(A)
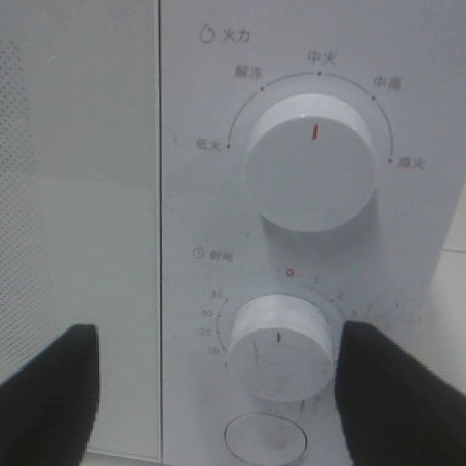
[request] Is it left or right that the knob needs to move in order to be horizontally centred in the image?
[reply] Left
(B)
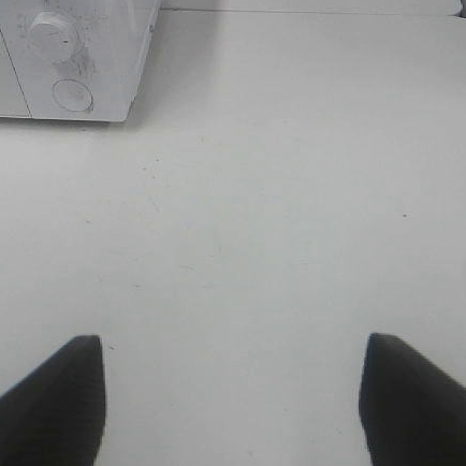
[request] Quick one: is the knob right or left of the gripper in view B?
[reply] Left
